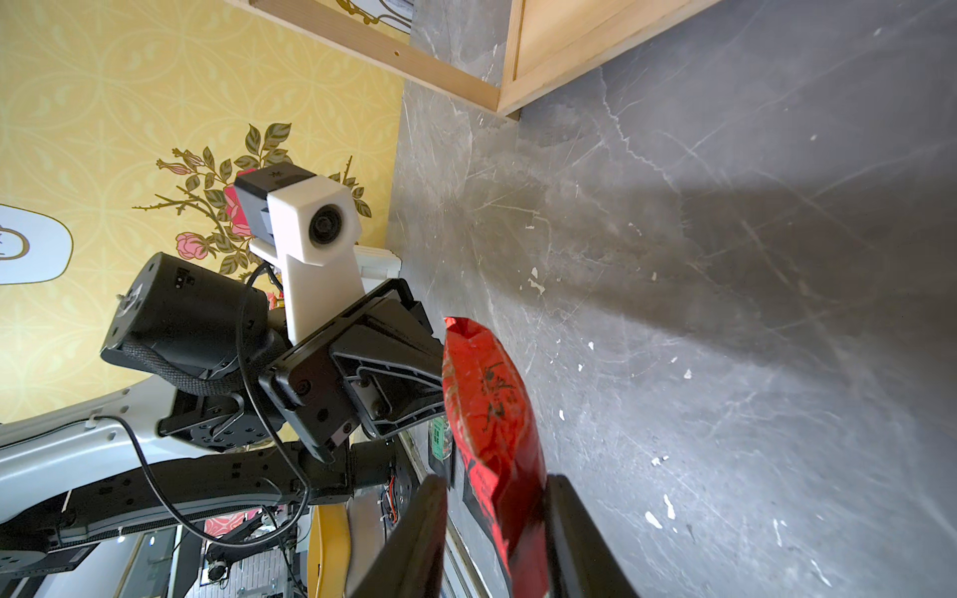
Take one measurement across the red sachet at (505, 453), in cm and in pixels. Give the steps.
Actual span: about 2.1 cm
Edge pixels: (464, 466), (539, 443)
Apparent span = sqrt((539 - 464)^2 + (466 - 443)^2) = 78 px
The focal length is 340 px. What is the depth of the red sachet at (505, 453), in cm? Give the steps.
Depth = focal length * actual span / apparent span = 340 * 2.1 / 78 = 9.2 cm
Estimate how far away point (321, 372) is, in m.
0.188
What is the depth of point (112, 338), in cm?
20.4
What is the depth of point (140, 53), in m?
0.529
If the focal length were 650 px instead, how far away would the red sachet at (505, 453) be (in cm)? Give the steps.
Depth = focal length * actual span / apparent span = 650 * 2.1 / 78 = 17.5 cm
